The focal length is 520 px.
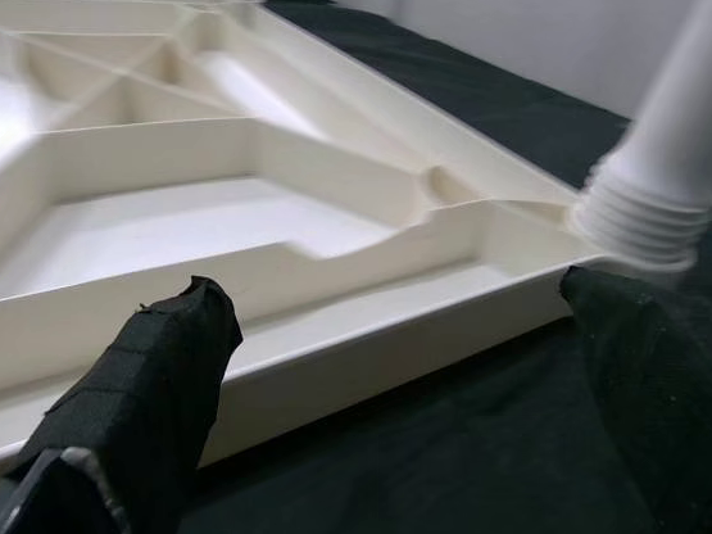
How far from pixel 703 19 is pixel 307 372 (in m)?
0.186

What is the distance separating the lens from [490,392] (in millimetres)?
186

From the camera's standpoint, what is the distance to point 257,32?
1.578 ft

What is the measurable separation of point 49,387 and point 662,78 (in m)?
0.242

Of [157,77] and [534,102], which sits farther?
[534,102]

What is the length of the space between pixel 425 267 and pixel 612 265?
7.8 cm

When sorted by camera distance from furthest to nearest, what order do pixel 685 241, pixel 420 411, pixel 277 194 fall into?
pixel 277 194 > pixel 685 241 > pixel 420 411

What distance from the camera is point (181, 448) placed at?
0.077 metres

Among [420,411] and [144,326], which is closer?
[144,326]

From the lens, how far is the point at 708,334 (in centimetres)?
6.9

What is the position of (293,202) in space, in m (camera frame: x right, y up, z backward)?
(-0.034, 0.035, -0.279)

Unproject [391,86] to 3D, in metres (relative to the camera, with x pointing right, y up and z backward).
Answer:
(0.024, 0.121, -0.349)

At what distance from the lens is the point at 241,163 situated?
0.289 metres

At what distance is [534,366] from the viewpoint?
0.654 ft

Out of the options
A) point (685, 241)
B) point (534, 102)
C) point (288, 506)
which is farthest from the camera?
point (534, 102)

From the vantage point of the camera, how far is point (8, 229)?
8.10 inches

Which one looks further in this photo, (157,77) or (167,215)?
(157,77)

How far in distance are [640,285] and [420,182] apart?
0.576ft

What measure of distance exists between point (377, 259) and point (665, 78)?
0.434 feet

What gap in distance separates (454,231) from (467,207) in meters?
0.013

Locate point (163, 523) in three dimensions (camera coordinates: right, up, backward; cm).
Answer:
(-2.6, -3.5, -7.2)

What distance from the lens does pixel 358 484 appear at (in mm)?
150

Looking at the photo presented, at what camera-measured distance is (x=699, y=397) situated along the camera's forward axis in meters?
0.066
